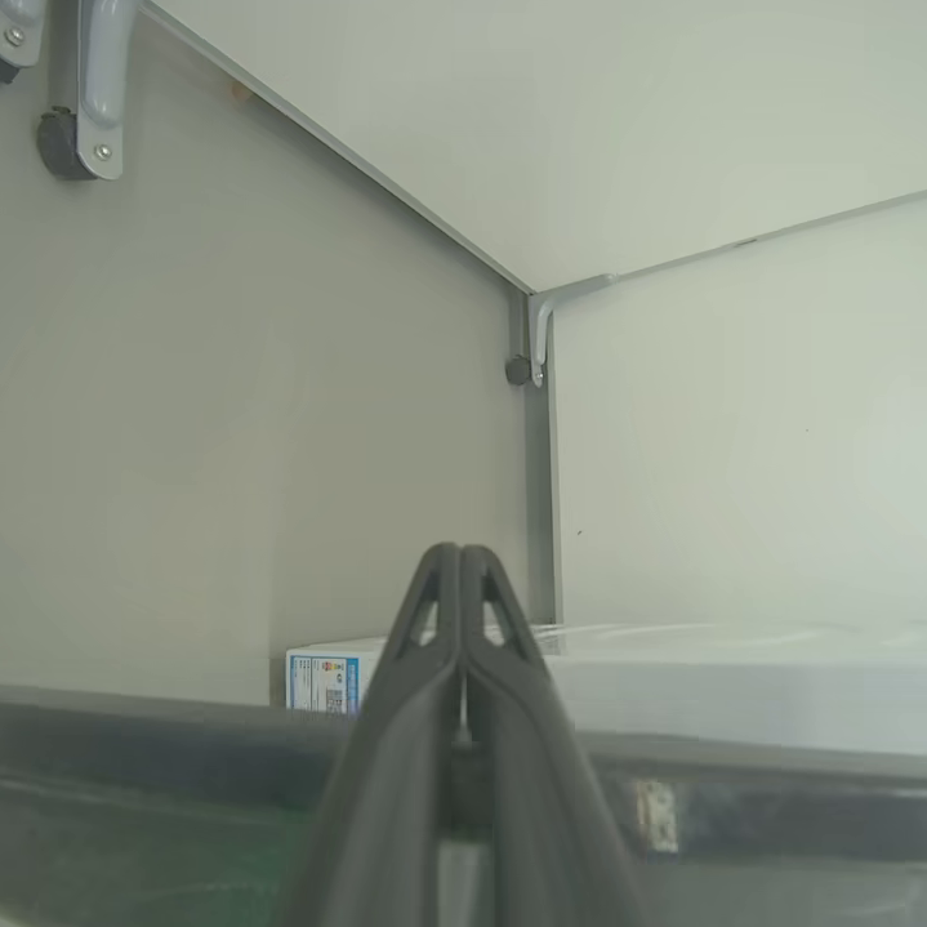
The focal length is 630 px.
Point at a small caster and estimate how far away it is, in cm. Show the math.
Position in the image: (58, 123)
Edges: (50, 111), (73, 180)
Size in pixels = √((73 - 50)² + (180 - 111)²) = 73 px
Physical size ≈ 5.7 cm
Depth = focal length · physical size / size in pixels = 630 · 5.7 / 73 = 49.2 cm
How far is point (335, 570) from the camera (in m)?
0.753
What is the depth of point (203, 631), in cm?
60.4
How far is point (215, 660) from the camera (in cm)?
61.0
